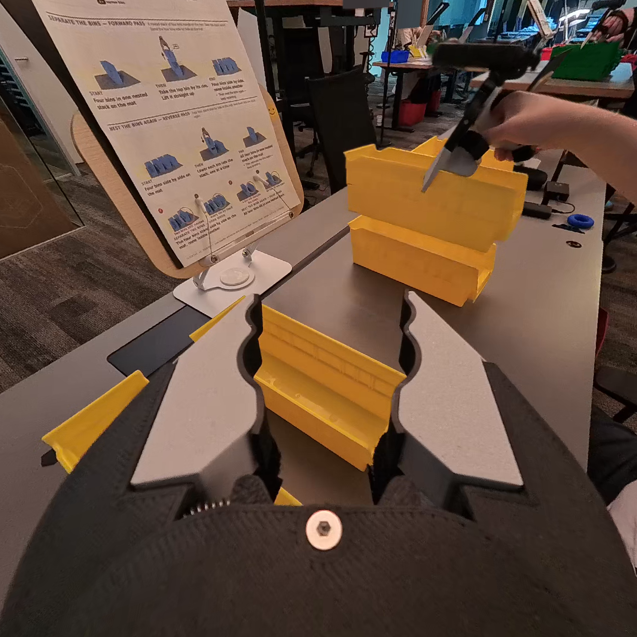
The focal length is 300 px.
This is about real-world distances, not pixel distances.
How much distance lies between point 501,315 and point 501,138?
1.035ft

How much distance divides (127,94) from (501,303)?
27.18 inches

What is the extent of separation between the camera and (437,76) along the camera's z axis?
4.28 metres

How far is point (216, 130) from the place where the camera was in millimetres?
484

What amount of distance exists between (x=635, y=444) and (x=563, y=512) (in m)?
0.67

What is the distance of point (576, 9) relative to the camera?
352.1cm

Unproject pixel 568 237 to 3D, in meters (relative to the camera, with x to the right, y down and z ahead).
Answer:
(0.668, -0.217, 0.766)

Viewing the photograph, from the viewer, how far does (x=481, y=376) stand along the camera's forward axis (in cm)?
8.3

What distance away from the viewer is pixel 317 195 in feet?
8.89

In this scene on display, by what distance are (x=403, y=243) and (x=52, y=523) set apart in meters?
0.60

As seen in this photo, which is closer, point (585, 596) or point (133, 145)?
point (585, 596)

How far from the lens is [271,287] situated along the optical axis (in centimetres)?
66.1

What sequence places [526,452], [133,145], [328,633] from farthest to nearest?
1. [133,145]
2. [526,452]
3. [328,633]

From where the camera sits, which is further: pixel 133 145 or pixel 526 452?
pixel 133 145

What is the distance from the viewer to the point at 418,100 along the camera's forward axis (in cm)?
435.8

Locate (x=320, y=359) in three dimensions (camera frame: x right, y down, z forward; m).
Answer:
(0.005, 0.059, 0.441)

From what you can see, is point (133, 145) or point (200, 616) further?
point (133, 145)

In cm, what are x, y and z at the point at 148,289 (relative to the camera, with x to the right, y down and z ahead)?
(-99.0, -17.1, 183.5)

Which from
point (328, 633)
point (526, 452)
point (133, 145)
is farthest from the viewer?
point (133, 145)

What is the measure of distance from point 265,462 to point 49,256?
2.57 metres

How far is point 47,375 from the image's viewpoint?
0.51 m

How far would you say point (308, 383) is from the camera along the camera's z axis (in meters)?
0.47

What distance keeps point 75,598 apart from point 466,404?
8.3 cm
